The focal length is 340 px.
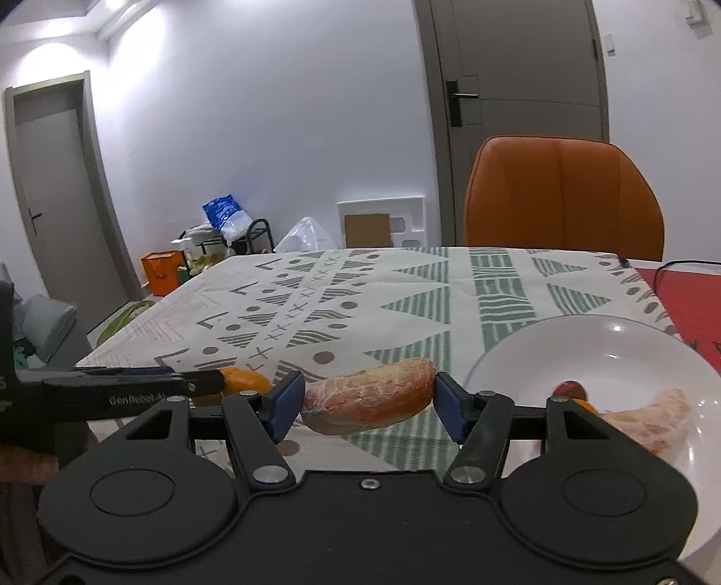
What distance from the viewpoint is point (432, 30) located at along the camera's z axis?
1176 millimetres

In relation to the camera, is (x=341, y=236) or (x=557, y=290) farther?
(x=341, y=236)

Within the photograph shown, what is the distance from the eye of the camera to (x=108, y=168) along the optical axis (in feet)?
6.116

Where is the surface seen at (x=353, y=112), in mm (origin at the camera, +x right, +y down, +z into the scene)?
(-80, -908, 1478)

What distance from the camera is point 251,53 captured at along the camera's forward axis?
1.411m

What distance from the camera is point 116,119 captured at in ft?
5.870

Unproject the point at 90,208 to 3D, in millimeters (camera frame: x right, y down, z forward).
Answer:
(-2164, -684, 1860)

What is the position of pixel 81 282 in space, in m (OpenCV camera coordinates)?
(-2.185, -0.106, 1.843)

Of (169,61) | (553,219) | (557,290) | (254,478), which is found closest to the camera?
(254,478)

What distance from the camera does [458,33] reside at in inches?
45.34

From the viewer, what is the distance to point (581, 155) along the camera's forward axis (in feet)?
1.928

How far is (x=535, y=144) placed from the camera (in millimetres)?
619

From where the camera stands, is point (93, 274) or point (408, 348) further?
point (93, 274)

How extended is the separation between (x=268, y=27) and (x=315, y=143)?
76.5 cm

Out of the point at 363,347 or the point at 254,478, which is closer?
the point at 254,478

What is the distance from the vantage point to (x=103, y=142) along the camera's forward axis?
1758 millimetres

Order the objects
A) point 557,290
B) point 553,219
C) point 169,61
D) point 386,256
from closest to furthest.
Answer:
point 557,290
point 386,256
point 553,219
point 169,61

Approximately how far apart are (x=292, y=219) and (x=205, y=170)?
0.700 meters

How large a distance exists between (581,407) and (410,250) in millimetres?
421

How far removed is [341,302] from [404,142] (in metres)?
1.360

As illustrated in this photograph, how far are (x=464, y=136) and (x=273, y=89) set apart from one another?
1.030 metres

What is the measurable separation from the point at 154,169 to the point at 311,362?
242.0 centimetres

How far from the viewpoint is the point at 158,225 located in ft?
7.042
